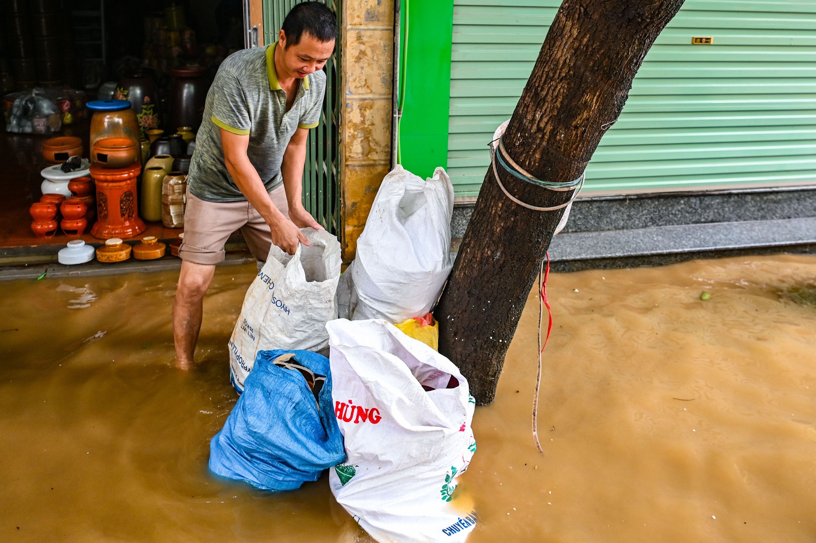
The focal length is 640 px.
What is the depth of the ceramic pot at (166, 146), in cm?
526.6
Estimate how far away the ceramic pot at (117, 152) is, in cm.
460.5
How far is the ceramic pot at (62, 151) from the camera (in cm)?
523.4
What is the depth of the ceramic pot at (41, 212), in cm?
454.7
